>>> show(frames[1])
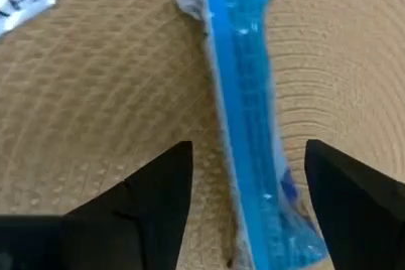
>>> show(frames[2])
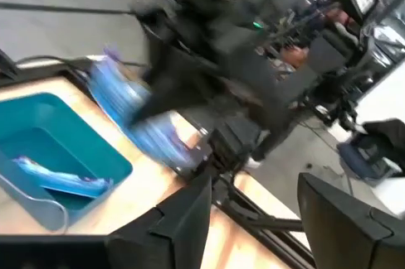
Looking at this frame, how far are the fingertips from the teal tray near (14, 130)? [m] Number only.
0.445
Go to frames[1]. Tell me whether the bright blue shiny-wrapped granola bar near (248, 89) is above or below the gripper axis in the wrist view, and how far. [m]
0.026 up
